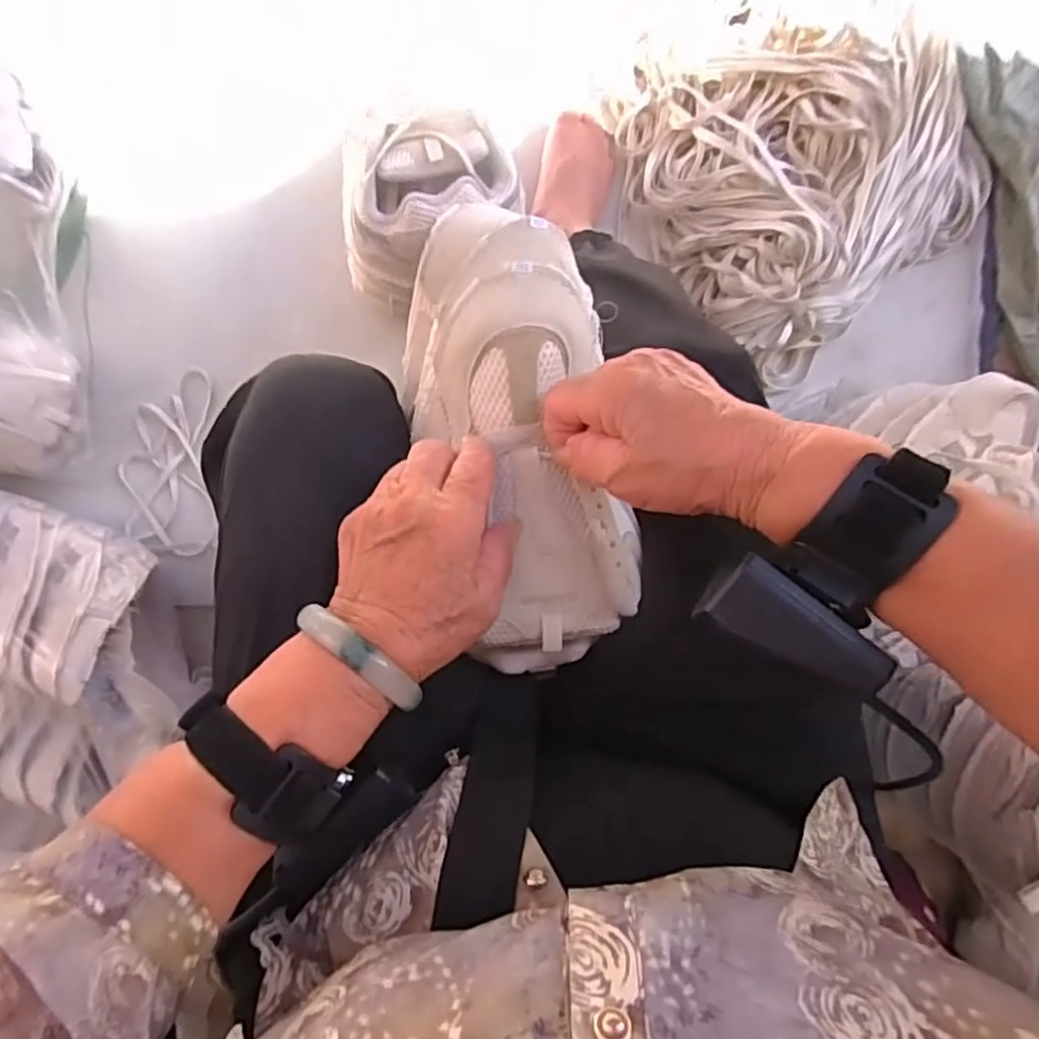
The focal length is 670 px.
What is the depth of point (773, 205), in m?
0.615
